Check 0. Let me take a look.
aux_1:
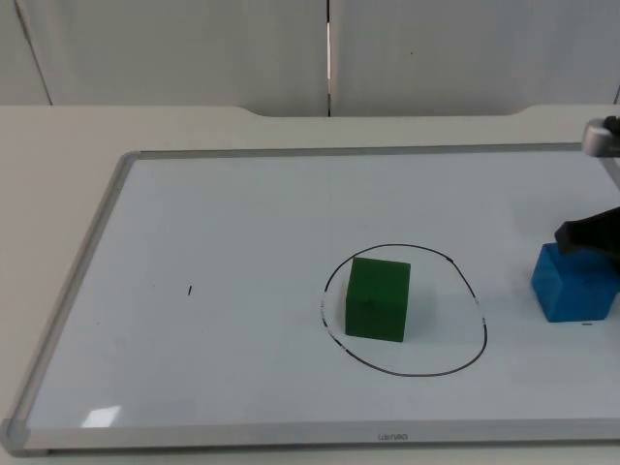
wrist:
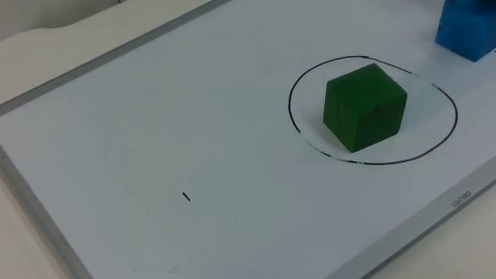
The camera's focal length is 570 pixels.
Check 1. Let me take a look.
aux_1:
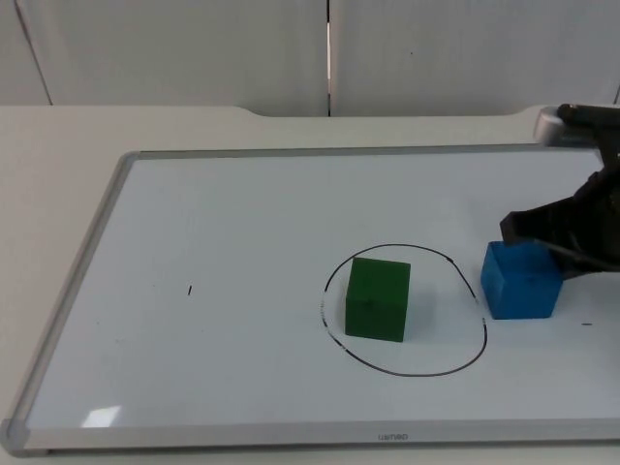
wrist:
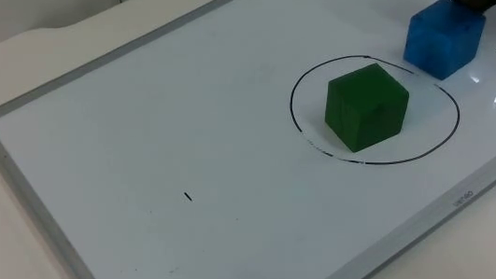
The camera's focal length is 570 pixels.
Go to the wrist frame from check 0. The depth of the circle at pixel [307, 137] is 54 cm.
